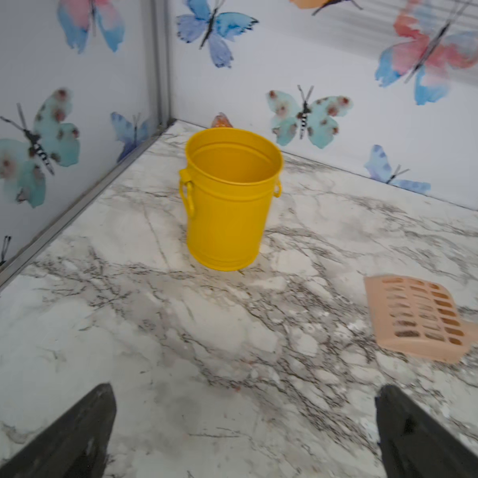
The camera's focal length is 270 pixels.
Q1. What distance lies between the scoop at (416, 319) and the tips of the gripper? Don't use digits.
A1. two hundred fifty-eight millimetres

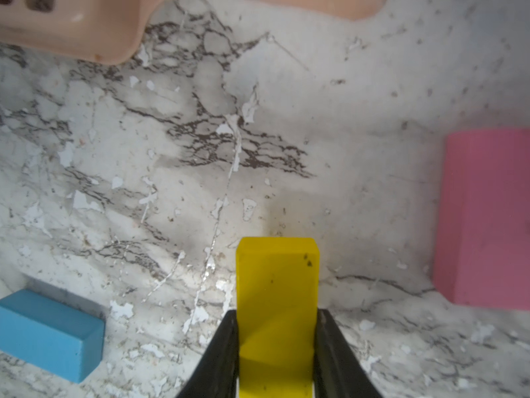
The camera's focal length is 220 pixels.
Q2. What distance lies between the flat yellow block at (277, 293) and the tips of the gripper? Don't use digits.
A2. twenty-four millimetres

